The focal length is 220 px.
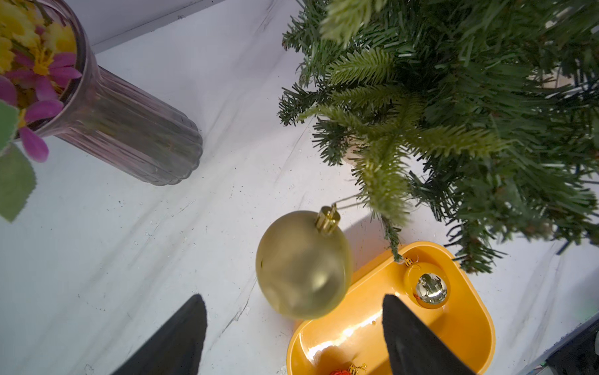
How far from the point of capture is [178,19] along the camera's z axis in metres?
0.36

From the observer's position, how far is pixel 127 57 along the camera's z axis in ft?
1.15

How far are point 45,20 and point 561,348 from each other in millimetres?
687

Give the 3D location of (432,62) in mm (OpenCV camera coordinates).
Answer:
(97, -85, 161)

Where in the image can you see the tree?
(467, 104)

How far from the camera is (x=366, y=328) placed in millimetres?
334

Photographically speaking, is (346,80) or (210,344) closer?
(346,80)

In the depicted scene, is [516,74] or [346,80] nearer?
[516,74]

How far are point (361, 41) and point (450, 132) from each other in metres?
0.10

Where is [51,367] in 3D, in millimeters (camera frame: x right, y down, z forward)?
(-332, 225, 303)

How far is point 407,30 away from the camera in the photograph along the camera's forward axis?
15.7 cm

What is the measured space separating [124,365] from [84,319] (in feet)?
1.22

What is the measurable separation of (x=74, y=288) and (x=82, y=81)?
1.051 feet

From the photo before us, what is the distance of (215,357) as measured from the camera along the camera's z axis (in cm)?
31.8

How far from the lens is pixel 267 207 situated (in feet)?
1.13

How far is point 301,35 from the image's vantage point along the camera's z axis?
6.33 inches

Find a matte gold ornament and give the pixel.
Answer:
(303, 263)

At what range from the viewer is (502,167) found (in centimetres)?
9.9

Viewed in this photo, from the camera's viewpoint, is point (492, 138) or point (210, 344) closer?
point (492, 138)
